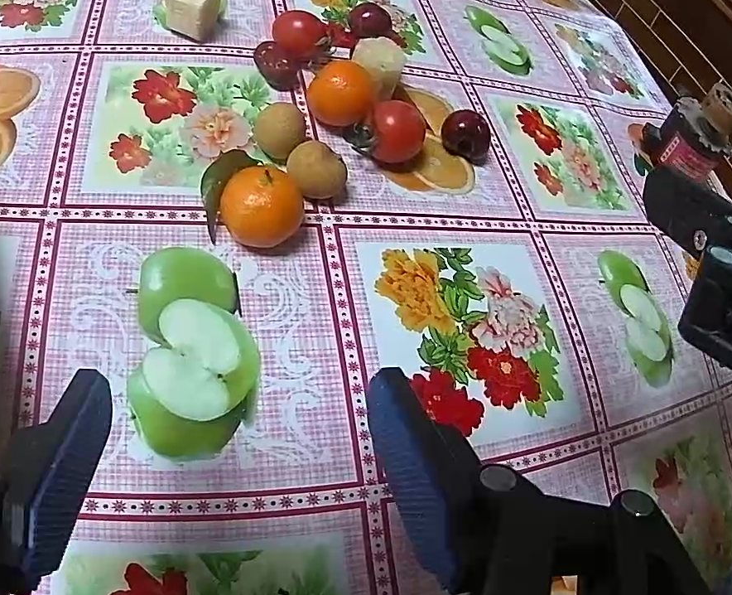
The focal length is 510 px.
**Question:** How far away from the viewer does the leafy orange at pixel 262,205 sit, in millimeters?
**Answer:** Roughly 194 mm from the viewpoint.

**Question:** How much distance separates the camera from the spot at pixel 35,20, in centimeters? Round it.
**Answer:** Around 23 cm.

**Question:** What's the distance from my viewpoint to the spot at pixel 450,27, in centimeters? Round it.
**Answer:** It's 36 cm away.

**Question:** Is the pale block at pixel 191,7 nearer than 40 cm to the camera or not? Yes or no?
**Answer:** yes

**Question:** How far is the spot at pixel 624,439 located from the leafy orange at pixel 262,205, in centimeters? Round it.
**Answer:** Roughly 21 cm in a straight line.

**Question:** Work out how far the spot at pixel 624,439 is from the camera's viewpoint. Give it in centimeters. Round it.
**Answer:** Close to 23 cm.

